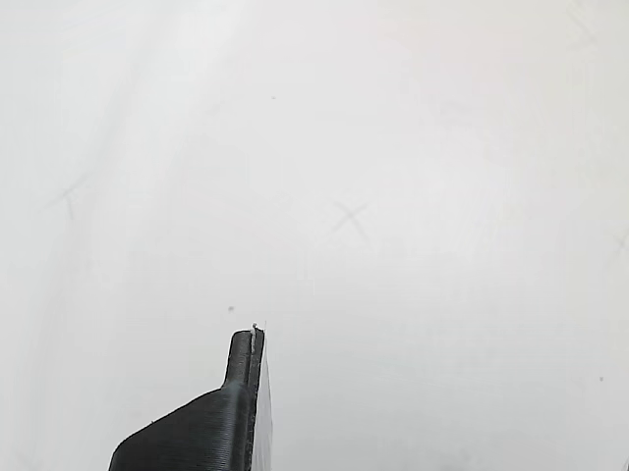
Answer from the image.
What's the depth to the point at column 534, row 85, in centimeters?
26.4 cm.
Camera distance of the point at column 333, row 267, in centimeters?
23.0 cm.
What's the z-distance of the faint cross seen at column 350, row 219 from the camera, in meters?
0.237 m.
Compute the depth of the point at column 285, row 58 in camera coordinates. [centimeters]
26.1 cm.
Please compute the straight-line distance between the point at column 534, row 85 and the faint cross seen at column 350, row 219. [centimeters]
10.0 cm.
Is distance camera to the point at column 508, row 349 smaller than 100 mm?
No.
